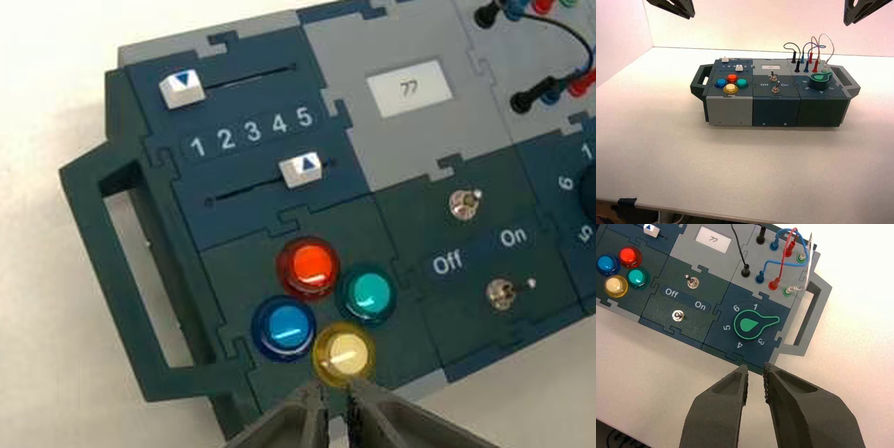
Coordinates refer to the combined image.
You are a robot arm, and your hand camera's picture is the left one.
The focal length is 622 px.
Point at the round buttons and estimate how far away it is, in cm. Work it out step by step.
Pixel: (312, 266)
Edges: (278, 269), (339, 269)
Apparent size = 339 - 278 = 61 px
Physical size ≈ 3.1 cm
Depth = focal length · physical size / apparent size = 622 · 3.1 / 61 = 31.6 cm
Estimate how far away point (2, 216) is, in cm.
35.2
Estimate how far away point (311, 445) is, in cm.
10.0
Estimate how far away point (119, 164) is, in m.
0.298
